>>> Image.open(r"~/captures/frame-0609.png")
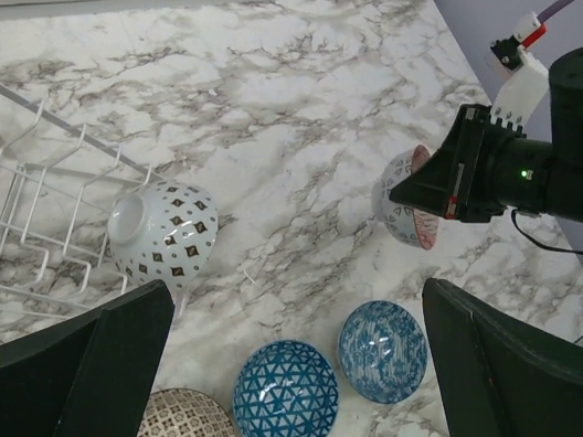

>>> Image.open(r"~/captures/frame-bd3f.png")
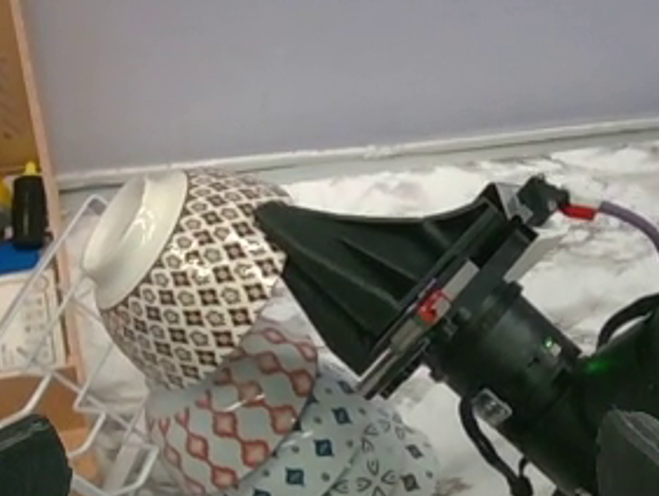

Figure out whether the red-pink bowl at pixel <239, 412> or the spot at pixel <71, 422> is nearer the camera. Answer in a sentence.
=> When the spot at pixel <71, 422> and the red-pink bowl at pixel <239, 412> are compared by distance to the camera, the closer is the red-pink bowl at pixel <239, 412>.
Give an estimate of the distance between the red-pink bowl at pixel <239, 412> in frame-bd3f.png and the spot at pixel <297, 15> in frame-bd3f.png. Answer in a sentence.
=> Between the red-pink bowl at pixel <239, 412> in frame-bd3f.png and the spot at pixel <297, 15> in frame-bd3f.png, the distance is 39.9 centimetres.
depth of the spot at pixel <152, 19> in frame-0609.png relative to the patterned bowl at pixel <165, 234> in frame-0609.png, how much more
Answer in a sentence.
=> The front-to-back separation from the patterned bowl at pixel <165, 234> in frame-0609.png back to the spot at pixel <152, 19> in frame-0609.png is 23.5 centimetres.
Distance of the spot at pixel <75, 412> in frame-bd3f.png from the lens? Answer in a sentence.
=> The depth of the spot at pixel <75, 412> in frame-bd3f.png is 65.1 centimetres.
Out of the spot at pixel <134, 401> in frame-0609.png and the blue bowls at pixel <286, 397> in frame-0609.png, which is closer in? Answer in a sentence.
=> From the camera's viewpoint, the closer of the spot at pixel <134, 401> in frame-0609.png and the blue bowls at pixel <286, 397> in frame-0609.png is the spot at pixel <134, 401> in frame-0609.png.
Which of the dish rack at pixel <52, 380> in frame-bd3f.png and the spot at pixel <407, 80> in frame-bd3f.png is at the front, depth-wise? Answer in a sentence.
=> Weighing the dish rack at pixel <52, 380> in frame-bd3f.png against the spot at pixel <407, 80> in frame-bd3f.png for camera distance, the nearer is the dish rack at pixel <52, 380> in frame-bd3f.png.
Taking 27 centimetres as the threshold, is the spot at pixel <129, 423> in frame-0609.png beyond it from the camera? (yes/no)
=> No.
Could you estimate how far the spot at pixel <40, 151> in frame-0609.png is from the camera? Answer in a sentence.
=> The estimated depth of the spot at pixel <40, 151> in frame-0609.png from the camera is 50.4 centimetres.
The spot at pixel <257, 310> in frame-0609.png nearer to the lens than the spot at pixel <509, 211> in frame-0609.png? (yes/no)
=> Yes.
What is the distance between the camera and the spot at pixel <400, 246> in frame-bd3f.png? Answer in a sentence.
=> From where the picture was taken, the spot at pixel <400, 246> in frame-bd3f.png is about 43.2 centimetres away.
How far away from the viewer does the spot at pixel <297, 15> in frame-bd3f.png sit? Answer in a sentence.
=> Seen from the camera, the spot at pixel <297, 15> in frame-bd3f.png lies at a depth of 77.2 centimetres.
